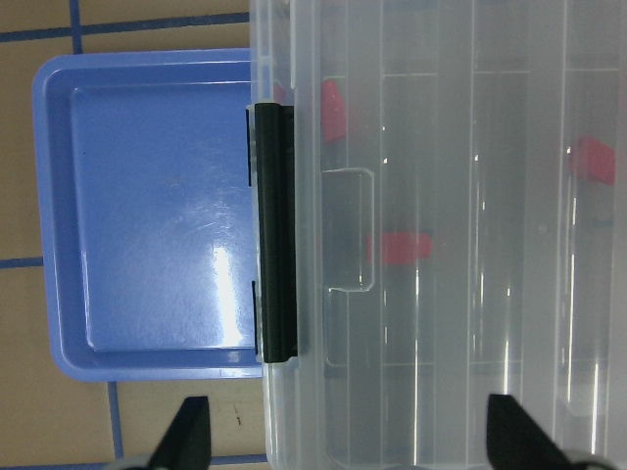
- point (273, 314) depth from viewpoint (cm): 31.1
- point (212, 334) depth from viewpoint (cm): 49.4
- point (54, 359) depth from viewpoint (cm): 47.5
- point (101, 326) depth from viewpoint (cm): 49.5
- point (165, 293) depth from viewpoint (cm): 49.1
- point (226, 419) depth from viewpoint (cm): 49.9
